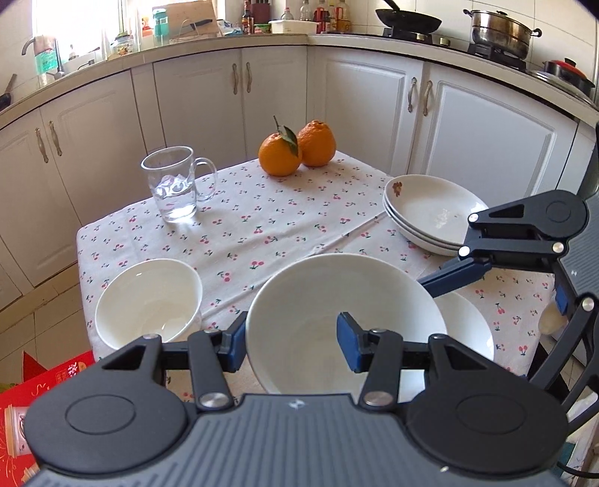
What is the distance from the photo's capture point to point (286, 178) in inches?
20.05

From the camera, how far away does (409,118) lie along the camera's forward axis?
0.941 meters

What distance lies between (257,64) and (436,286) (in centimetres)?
125.6

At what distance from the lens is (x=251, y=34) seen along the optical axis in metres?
0.895

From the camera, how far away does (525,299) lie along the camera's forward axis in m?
0.288

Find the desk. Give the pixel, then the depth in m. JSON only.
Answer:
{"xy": [281, 225], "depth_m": 0.399}

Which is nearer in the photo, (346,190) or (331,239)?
(331,239)

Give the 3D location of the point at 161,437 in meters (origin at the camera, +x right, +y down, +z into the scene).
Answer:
(-0.027, 0.037, 0.041)

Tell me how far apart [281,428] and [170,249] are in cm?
35.5

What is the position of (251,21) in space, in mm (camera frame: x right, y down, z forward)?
(-259, -1324, 1183)

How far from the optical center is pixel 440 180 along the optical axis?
1.410 ft

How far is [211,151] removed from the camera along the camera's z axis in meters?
1.165

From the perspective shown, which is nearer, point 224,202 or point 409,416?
point 409,416

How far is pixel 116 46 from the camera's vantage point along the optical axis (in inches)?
33.70

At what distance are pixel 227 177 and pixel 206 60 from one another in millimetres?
774

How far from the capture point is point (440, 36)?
95.9 centimetres

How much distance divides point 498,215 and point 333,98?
4.164ft

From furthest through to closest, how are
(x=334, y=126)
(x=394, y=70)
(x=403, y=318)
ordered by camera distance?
(x=334, y=126)
(x=394, y=70)
(x=403, y=318)
